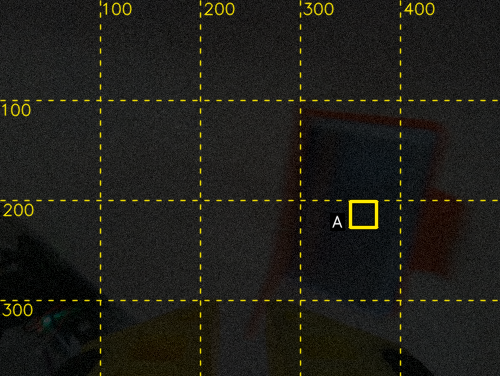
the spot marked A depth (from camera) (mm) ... 172
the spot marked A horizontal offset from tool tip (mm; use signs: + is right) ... 65
